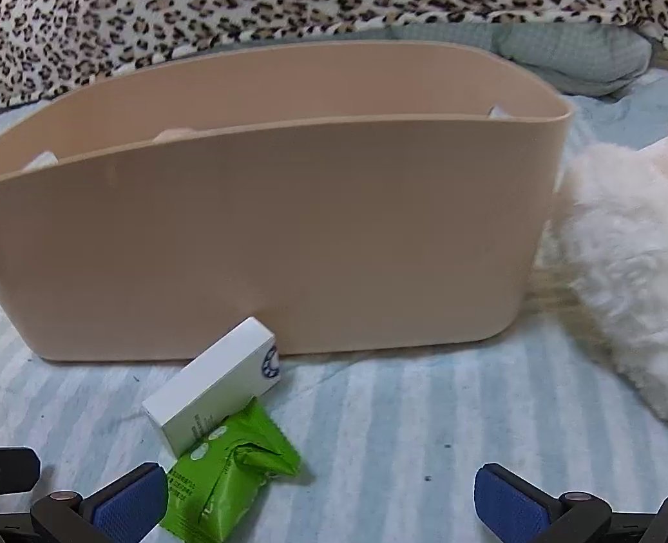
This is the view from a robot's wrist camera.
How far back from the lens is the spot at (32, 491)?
about 6.6 in
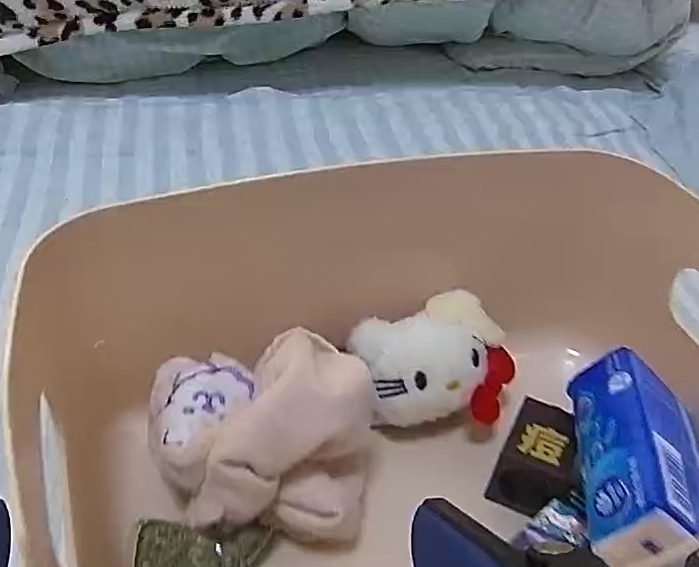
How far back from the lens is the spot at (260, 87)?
about 24.8 in
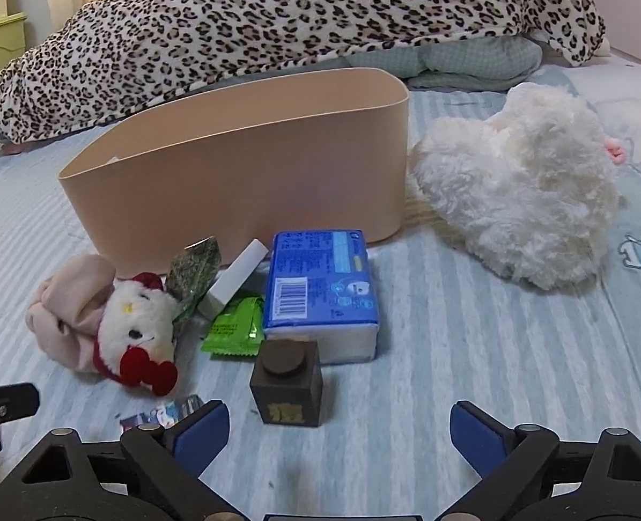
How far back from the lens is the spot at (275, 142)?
about 10.3 in
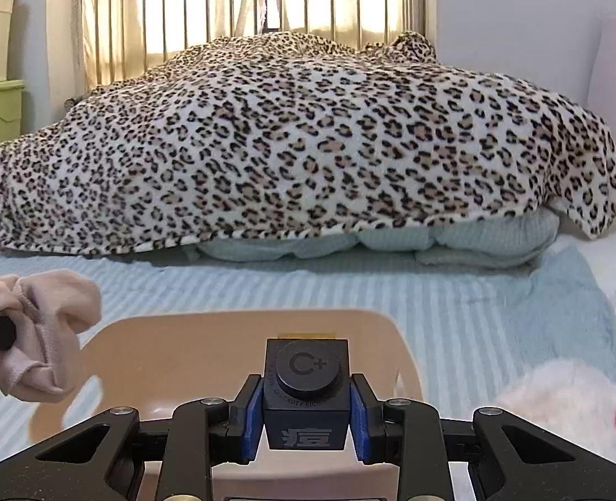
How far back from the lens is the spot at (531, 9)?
about 41.4 in
